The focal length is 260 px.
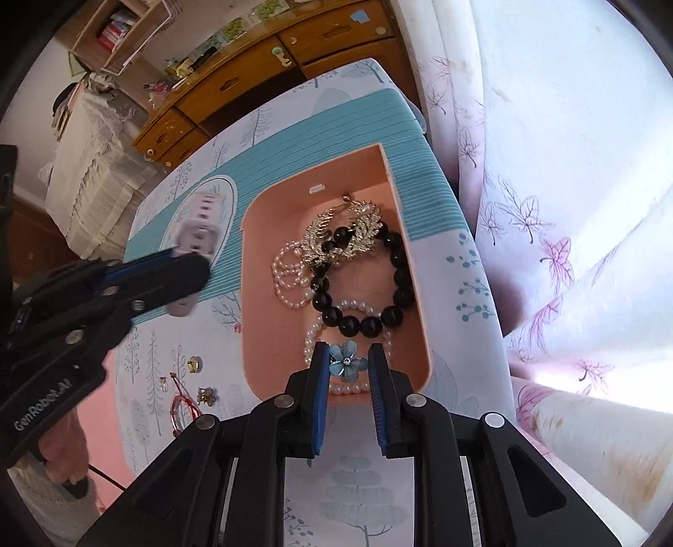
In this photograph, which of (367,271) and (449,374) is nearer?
(449,374)

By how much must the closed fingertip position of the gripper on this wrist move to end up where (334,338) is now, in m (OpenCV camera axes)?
(-0.011, 0.001, 0.068)

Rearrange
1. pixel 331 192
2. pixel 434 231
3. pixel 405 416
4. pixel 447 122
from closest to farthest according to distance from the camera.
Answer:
pixel 405 416 < pixel 434 231 < pixel 331 192 < pixel 447 122

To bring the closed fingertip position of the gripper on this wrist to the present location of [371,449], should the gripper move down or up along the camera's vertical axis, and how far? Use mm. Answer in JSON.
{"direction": "down", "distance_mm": 84}

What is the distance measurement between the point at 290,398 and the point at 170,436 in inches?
13.09

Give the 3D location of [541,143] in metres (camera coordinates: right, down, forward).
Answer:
(0.182, -0.137, 0.161)

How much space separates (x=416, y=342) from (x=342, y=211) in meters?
0.13

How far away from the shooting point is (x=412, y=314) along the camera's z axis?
0.578 feet

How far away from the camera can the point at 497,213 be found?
0.34 meters

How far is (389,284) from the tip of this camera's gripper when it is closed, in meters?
0.08

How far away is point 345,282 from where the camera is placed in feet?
0.68

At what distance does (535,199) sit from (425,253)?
18.5 centimetres

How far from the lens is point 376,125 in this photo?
0.25m

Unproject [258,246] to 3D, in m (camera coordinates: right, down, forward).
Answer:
(-0.079, -0.038, 0.218)

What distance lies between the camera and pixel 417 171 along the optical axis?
0.701ft

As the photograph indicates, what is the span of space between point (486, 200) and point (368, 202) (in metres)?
0.25

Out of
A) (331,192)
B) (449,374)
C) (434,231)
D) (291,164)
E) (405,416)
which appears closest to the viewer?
(405,416)

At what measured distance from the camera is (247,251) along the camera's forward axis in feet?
0.67

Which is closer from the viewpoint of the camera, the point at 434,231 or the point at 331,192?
the point at 434,231

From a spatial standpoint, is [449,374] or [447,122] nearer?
[449,374]

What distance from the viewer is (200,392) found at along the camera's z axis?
24.0 cm

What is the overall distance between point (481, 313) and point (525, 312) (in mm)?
390

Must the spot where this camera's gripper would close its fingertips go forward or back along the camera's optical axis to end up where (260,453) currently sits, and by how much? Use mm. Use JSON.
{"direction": "back", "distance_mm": 74}

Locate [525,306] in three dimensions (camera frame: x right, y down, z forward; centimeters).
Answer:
(36.3, 3.6, 43.4)

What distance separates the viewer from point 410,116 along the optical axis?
0.24 meters

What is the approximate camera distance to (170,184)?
43.7 cm

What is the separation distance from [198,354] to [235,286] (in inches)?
3.79
